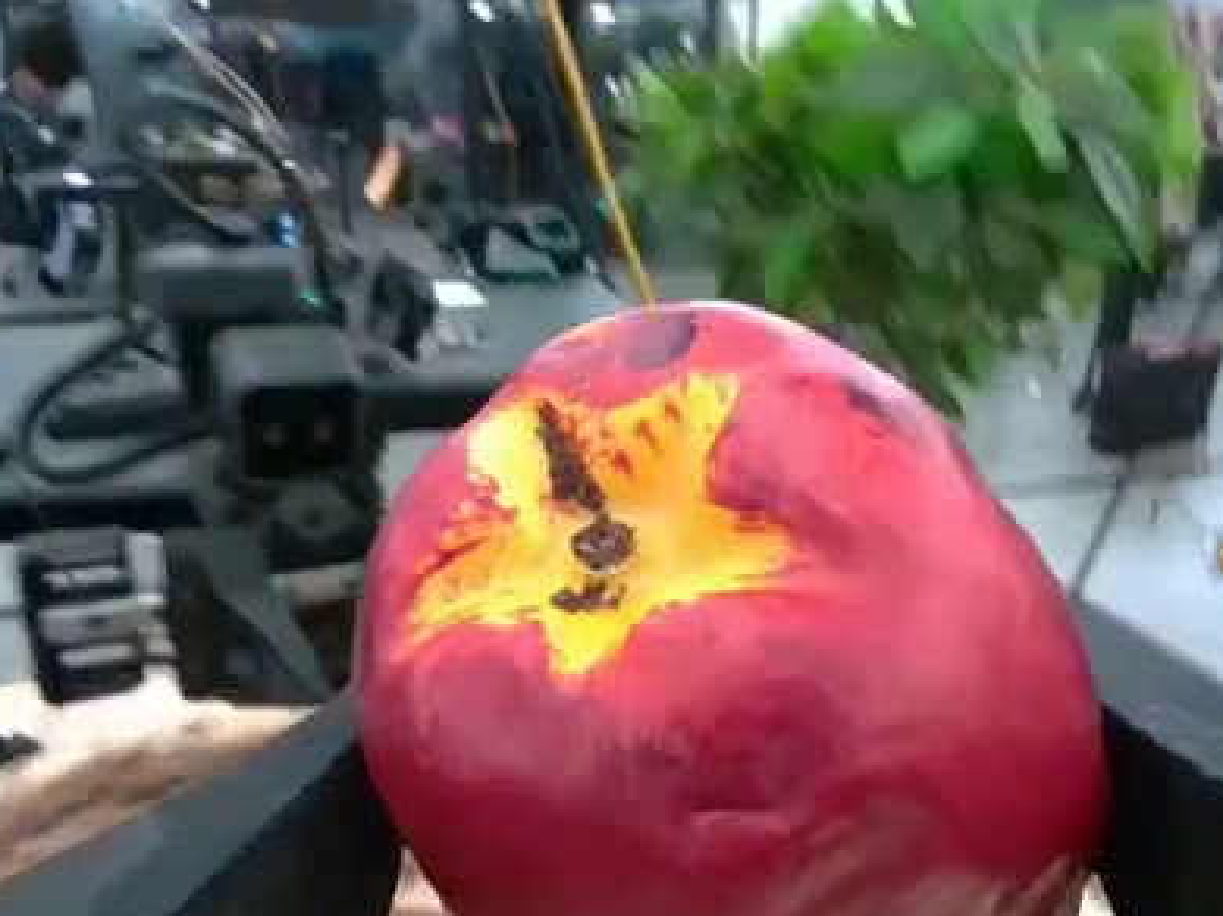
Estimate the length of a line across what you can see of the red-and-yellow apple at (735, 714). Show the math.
Physical size ~ 5.9 cm
Edges: (453, 914), (1014, 518)
Size in pixels = sqrt((1014 - 453)**2 + (914 - 518)**2) = 687 px
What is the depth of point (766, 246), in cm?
43.9
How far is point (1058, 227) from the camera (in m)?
0.387
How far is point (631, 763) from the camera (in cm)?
7.4
